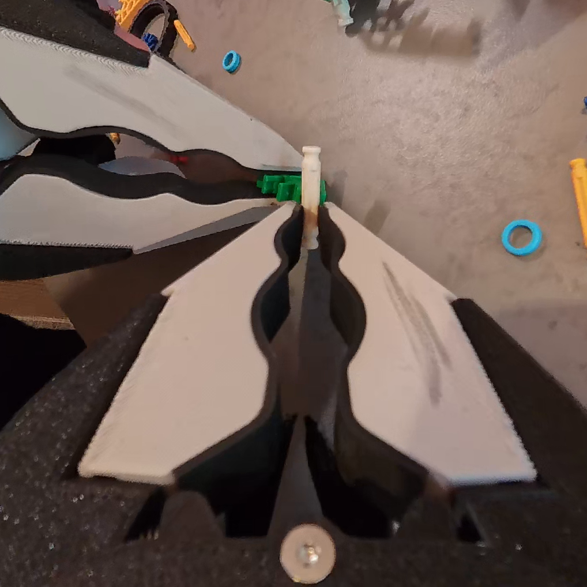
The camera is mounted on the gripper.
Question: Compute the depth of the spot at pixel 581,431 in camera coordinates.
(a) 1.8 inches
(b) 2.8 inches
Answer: b

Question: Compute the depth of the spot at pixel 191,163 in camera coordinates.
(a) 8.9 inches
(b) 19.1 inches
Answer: a

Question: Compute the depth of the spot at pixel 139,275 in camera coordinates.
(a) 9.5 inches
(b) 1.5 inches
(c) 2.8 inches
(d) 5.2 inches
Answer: a

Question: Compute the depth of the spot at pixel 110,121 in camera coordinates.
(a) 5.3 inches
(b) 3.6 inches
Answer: a

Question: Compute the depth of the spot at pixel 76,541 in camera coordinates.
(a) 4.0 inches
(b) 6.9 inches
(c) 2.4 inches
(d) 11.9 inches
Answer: c

